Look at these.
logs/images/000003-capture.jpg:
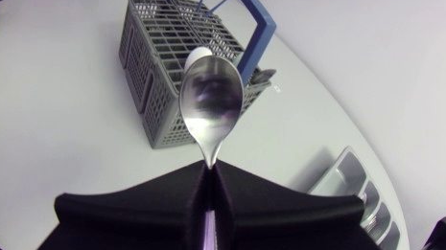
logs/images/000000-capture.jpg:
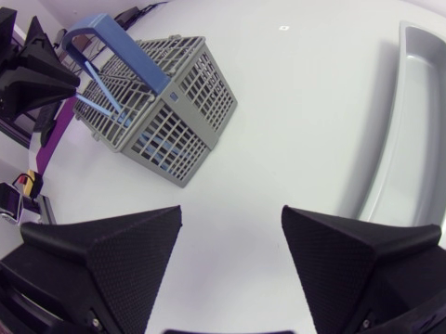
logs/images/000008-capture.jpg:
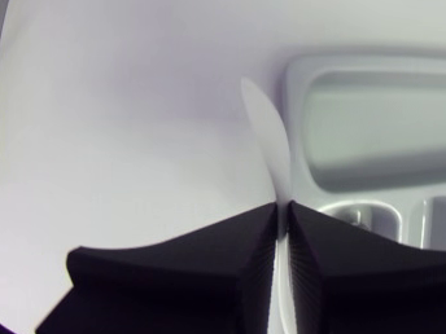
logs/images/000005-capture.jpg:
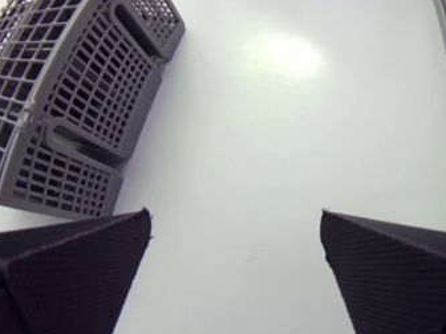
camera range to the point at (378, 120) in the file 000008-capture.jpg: 19.3 centimeters.
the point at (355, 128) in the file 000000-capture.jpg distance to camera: 20.9 centimeters.
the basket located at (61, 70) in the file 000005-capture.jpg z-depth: 16.3 centimeters.
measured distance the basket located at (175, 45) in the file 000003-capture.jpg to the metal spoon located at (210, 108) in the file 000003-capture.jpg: 18.4 centimeters.
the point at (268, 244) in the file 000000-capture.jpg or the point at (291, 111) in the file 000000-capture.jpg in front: The point at (268, 244) in the file 000000-capture.jpg.
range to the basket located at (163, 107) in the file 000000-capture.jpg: 19.2 centimeters.
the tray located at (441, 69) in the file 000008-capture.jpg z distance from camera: 14.5 centimeters.
